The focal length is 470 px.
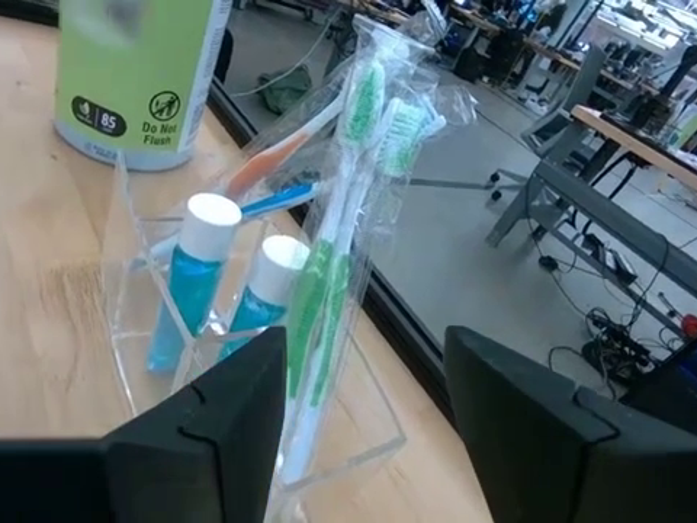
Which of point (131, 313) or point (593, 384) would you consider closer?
point (131, 313)

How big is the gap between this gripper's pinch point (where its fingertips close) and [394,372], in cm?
20.5

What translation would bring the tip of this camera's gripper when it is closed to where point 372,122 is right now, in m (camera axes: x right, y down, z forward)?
(0.004, -0.070, 0.066)

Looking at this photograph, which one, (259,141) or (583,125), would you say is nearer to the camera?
(259,141)

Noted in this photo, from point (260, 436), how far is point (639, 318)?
9.424 feet

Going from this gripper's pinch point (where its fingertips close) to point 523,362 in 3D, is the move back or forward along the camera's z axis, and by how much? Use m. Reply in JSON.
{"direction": "back", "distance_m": 0.023}

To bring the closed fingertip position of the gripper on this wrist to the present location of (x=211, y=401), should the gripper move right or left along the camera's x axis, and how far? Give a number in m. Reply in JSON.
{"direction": "left", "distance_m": 0.024}

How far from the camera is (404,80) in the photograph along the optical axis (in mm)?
179

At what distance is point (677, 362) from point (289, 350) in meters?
2.210

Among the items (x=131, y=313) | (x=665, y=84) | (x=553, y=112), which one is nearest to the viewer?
(x=131, y=313)

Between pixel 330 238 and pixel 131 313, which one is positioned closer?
pixel 330 238

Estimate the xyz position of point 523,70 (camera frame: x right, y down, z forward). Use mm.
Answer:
(1858, -2038, 5133)

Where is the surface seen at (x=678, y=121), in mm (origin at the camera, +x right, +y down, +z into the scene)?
(1558, -663, 2306)

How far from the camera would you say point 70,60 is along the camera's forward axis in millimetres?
307

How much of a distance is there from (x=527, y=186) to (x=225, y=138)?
245.3cm

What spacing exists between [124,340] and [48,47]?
375mm

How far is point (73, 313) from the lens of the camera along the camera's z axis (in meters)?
0.235

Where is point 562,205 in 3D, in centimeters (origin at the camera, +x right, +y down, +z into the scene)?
(115.4, -30.2, 261.5)

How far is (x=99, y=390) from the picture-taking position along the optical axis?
0.211 metres

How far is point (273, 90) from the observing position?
295.7 centimetres

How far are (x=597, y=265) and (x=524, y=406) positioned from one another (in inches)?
106.95

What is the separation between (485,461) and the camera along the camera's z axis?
0.288 ft

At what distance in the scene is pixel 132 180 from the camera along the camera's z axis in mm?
341

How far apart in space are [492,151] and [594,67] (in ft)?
4.599

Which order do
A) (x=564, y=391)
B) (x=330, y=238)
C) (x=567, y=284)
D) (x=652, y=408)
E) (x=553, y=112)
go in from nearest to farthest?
(x=564, y=391)
(x=330, y=238)
(x=652, y=408)
(x=567, y=284)
(x=553, y=112)

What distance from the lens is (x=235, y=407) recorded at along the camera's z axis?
0.067 metres

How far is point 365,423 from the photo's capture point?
264 millimetres
